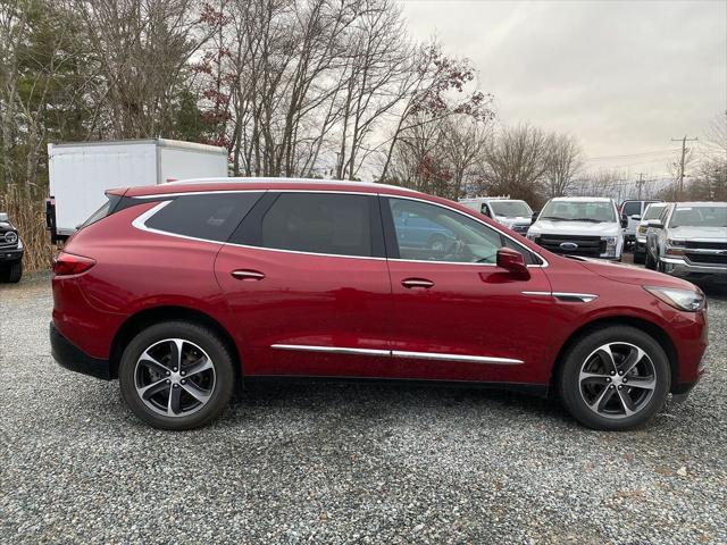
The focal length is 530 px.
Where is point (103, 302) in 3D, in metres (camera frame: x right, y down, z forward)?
(-1.69, 0.20, 3.43)

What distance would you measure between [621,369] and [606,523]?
1255 mm

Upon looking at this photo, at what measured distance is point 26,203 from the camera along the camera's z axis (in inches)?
488

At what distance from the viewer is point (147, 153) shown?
10.9 m

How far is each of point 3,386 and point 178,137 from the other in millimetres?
16281

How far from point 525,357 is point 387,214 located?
135cm

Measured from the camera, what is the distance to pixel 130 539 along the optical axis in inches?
96.1

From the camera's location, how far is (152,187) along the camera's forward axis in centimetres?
378

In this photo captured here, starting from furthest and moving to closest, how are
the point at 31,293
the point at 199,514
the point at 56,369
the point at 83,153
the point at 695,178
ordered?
the point at 695,178 > the point at 83,153 > the point at 31,293 > the point at 56,369 > the point at 199,514

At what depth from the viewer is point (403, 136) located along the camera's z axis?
2189 centimetres

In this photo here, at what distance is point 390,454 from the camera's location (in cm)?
328

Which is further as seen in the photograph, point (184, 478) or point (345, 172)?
point (345, 172)

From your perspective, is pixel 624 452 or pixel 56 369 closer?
pixel 624 452

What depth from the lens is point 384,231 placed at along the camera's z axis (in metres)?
3.60

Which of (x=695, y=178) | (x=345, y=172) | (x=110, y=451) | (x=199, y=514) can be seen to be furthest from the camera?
(x=695, y=178)

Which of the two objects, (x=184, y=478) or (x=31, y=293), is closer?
(x=184, y=478)

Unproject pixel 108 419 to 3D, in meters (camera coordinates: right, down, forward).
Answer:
(-1.83, 1.05, 3.76)

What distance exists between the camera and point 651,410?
11.8 ft

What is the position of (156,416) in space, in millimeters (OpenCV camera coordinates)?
(-1384, 959, 3510)

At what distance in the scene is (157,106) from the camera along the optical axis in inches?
636

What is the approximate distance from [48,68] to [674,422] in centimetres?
2232

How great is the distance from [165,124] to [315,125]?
17.5 ft

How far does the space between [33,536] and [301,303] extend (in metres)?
1.82
